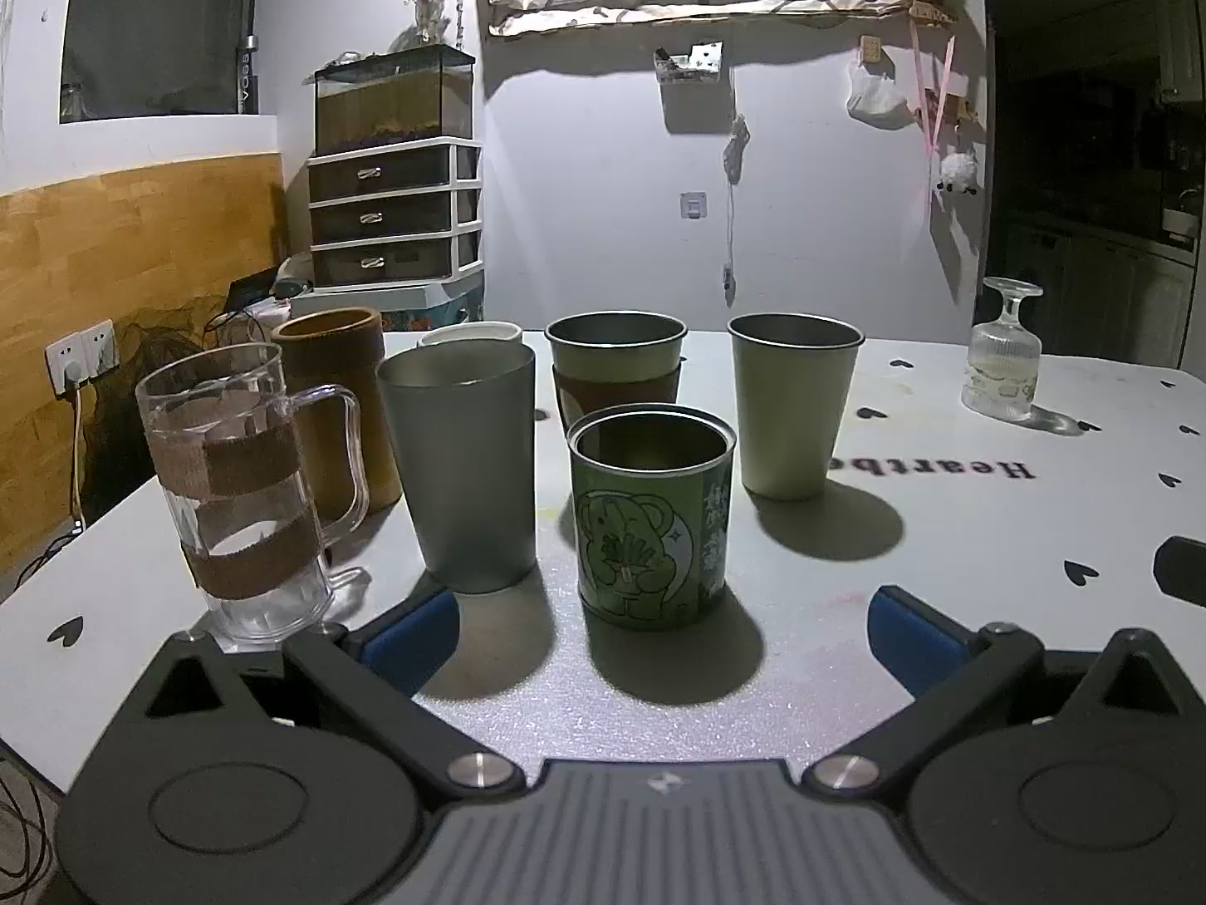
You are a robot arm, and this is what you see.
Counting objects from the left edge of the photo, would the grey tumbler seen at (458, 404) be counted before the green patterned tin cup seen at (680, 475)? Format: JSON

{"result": "yes"}

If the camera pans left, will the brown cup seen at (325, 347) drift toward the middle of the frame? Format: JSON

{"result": "yes"}

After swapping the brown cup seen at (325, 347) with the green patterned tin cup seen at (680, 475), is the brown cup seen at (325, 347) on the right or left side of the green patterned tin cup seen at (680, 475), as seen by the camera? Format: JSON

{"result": "right"}

